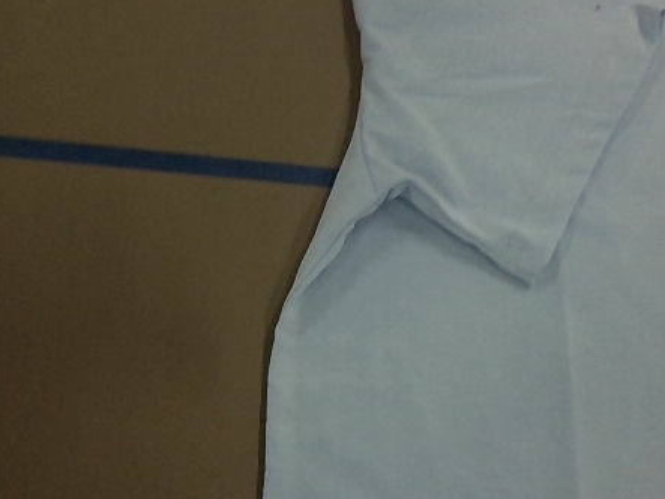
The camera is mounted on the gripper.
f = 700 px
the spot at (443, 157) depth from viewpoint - 12 in
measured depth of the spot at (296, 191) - 11 in
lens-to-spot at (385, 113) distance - 12 in
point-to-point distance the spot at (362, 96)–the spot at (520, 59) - 3 in
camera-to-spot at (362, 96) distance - 12 in
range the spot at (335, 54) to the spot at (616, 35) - 5 in
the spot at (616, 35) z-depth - 13 in
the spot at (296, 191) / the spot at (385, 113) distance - 2 in
